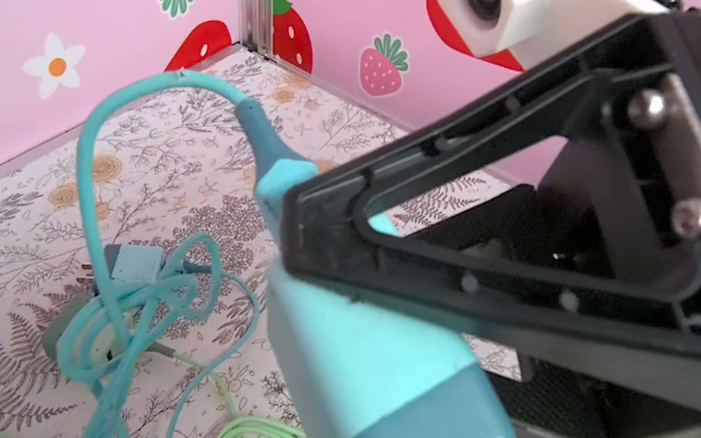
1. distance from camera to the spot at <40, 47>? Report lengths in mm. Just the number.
532
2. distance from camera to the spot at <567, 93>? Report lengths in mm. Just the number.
101
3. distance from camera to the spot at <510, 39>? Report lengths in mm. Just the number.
160
